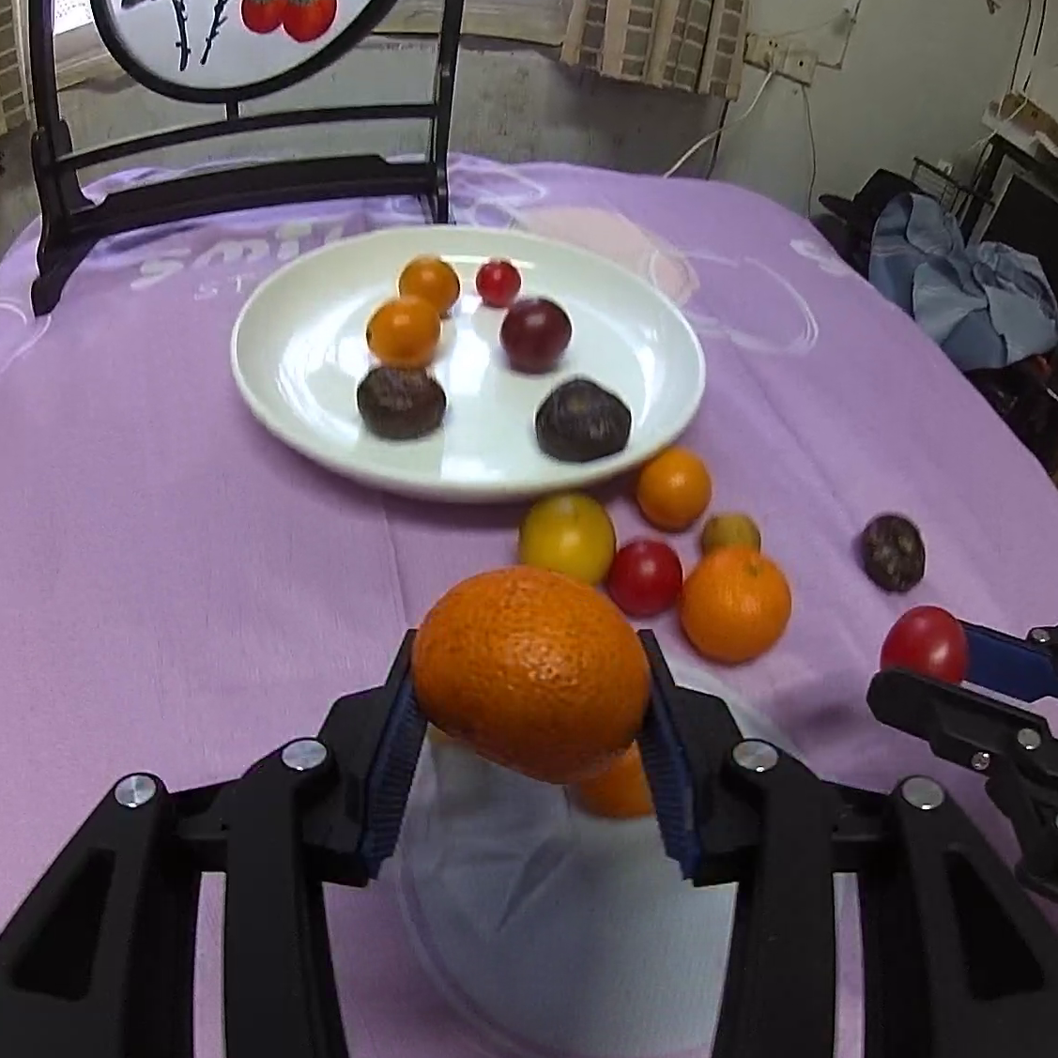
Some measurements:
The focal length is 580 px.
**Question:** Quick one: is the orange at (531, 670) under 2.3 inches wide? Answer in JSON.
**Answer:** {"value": true}

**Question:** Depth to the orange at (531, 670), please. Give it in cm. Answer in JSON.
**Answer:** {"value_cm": 8.6}

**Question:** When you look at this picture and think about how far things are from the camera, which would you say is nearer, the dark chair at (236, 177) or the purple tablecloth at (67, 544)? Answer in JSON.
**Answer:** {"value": "purple tablecloth"}

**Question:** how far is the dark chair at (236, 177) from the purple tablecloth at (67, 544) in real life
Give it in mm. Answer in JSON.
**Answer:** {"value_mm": 341}

